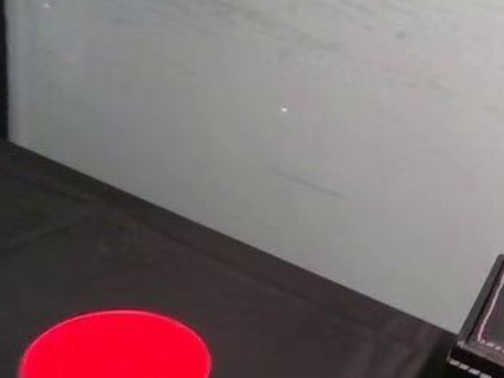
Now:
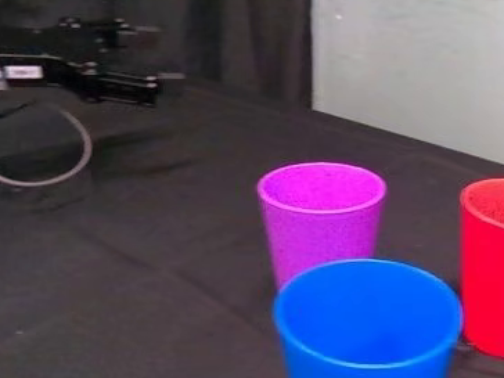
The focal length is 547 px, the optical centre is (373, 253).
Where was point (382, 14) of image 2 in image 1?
[101, 14]
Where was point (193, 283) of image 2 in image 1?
out of view
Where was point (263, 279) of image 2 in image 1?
out of view
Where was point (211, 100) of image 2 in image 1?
out of view
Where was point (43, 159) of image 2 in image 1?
out of view
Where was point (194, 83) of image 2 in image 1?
out of view
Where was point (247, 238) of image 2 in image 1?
out of view
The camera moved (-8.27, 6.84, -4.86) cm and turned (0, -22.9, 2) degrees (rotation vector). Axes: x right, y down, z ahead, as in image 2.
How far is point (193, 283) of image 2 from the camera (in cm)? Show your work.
Same point in image 1: out of view, so can't triangulate
Depth ≈ 34.1 cm
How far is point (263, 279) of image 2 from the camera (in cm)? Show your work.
Same point in image 1: out of view, so can't triangulate
Depth ≈ 35.0 cm
